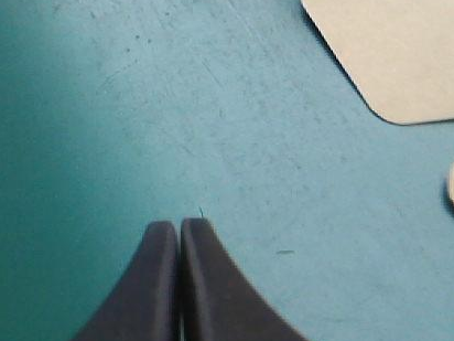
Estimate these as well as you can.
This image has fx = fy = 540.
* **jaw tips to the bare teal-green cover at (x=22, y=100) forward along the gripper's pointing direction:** 0.263 metres
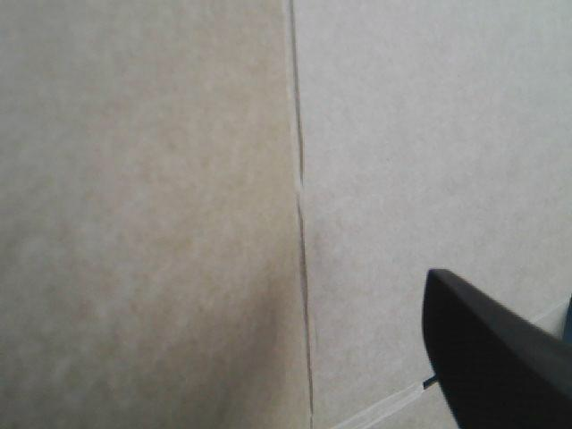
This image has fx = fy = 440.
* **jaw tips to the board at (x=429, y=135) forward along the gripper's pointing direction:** 0.062 metres
